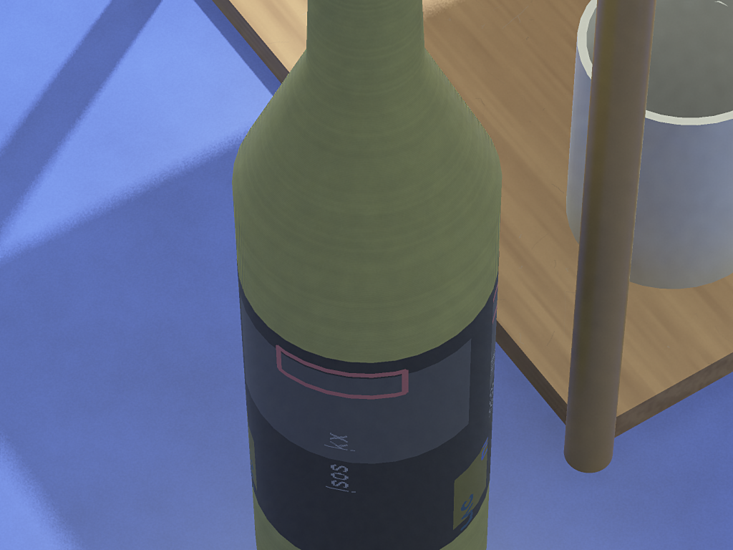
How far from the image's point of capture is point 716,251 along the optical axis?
3.551 feet

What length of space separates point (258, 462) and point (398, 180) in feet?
0.510

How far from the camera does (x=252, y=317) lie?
3.034ft

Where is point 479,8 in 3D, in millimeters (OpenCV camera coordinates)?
(41, -97, 1172)

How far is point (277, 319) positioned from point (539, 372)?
0.613ft

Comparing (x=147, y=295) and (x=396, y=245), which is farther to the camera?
(x=147, y=295)

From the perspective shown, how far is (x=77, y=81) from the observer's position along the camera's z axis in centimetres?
116.9

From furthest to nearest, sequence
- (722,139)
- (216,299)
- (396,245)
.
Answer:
1. (216,299)
2. (722,139)
3. (396,245)

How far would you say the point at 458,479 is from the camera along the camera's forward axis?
3.205 ft

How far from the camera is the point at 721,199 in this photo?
3.475 ft

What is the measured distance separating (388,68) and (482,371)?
0.443ft

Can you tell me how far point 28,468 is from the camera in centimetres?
106.8

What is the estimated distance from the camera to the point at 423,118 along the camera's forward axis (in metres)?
0.862

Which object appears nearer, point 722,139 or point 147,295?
point 722,139

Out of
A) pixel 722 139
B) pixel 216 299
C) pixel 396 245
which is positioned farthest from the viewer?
pixel 216 299

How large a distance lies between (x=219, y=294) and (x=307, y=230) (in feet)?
0.781

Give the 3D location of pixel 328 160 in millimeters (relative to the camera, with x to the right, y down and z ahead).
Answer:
(-10, -31, 863)

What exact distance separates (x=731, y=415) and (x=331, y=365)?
0.702ft

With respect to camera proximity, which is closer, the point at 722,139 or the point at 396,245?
the point at 396,245

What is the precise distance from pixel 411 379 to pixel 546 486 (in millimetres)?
156

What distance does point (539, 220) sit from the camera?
43.82 inches

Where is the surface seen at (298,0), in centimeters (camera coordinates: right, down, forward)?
(-2.5, -10.0, 117.5)

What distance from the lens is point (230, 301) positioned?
1.108 m
